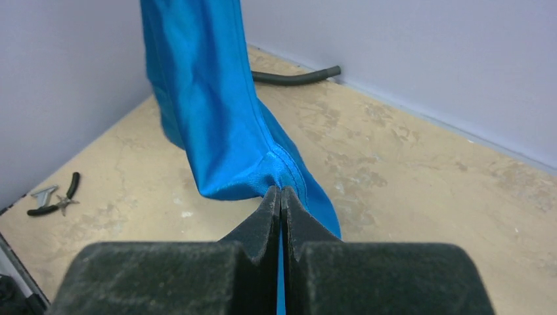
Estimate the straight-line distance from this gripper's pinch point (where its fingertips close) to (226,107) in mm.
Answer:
107

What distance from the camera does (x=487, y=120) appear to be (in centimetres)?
55.2

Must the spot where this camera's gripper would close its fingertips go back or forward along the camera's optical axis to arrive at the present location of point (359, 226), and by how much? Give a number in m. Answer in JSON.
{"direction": "forward", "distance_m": 0.349}

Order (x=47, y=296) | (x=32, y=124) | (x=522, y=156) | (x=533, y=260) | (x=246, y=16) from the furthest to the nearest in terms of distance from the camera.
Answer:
(x=246, y=16) > (x=32, y=124) > (x=522, y=156) > (x=47, y=296) > (x=533, y=260)

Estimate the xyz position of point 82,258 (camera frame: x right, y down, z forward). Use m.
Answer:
(-0.024, 0.011, 0.033)

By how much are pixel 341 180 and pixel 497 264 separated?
0.280 m

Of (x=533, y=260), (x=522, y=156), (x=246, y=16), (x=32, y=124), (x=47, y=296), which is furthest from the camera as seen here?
(x=246, y=16)

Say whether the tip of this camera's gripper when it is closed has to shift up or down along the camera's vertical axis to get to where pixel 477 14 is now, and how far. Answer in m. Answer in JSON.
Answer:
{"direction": "up", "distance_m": 0.247}

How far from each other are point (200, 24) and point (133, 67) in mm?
590

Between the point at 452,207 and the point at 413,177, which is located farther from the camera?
the point at 413,177

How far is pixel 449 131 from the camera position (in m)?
0.587

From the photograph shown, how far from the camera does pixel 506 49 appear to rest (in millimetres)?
451

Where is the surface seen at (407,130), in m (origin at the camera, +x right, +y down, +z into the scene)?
(0.259, -0.066, 0.597)

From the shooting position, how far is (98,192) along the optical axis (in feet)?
1.931

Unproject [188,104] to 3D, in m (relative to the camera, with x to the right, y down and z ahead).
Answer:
(-0.077, -0.047, 0.230)

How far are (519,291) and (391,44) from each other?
0.474m

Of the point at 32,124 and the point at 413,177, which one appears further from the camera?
the point at 32,124

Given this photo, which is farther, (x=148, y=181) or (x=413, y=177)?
(x=148, y=181)

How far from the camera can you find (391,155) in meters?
0.569

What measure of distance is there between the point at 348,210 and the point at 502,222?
0.258 metres

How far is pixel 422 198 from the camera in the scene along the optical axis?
51.5 cm

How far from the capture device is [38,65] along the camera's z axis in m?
0.554

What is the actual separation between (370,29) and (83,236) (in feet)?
2.276

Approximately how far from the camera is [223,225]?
20.62 inches

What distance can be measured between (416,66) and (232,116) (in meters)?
0.484

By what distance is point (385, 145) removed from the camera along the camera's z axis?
0.583 m

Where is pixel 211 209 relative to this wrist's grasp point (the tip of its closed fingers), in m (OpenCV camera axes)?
(-0.137, 0.074, 0.395)
